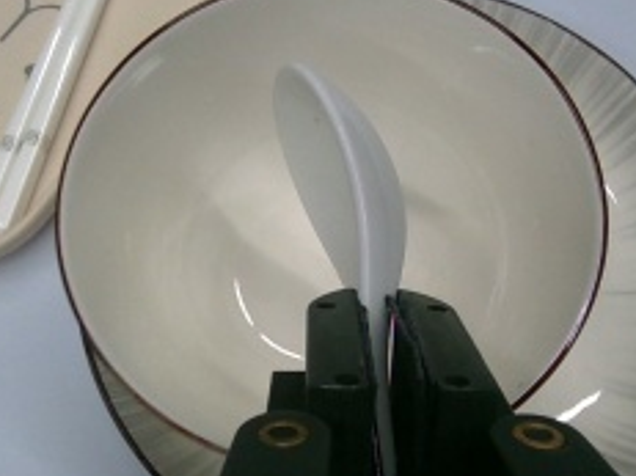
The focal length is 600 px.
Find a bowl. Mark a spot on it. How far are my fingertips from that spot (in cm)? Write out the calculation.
Where the fingertips would meet: at (371, 354), depth ≈ 11.2 cm
Bowl: at (196, 271), depth ≈ 17.6 cm
Forward = object depth - fingertip depth = 17.6 - 11.2 = 6.4 cm
Right of the fingertips ≈ -4.6 cm
Down from the fingertips ≈ -2.1 cm
Total distance = √(forward² + right² + down²) = √(6.4² + (-4.6)² + (-2.1)²) = 8.2 cm
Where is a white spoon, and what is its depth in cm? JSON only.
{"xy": [342, 171], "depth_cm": 13.3}
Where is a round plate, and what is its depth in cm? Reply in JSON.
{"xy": [631, 386], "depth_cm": 17.3}
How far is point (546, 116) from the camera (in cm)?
13.6
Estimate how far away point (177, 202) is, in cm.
16.0
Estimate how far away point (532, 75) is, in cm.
13.5
